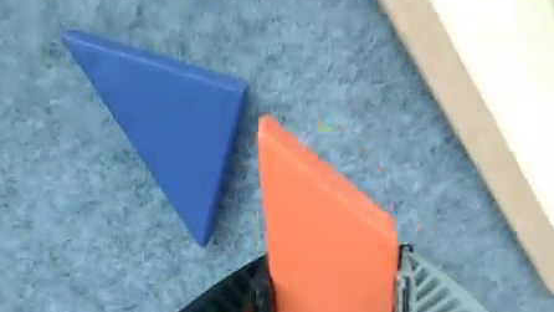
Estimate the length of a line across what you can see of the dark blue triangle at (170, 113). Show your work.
Real size ≈ 3.1 cm
Edge pixels: (130, 141), (228, 75)
Apparent size = √((228 − 130)² + (141 − 75)²) = 118 px
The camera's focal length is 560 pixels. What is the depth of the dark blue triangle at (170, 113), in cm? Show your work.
Distance = focal length × real size ÷ apparent size = 560 × 3.1 ÷ 118 = 14.7 cm
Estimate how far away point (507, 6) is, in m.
0.140
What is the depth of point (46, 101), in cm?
15.4
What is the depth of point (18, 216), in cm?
16.5
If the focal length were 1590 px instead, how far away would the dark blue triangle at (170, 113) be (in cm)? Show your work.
Distance = focal length × real size ÷ apparent size = 1590 × 3.1 ÷ 118 = 41.8 cm
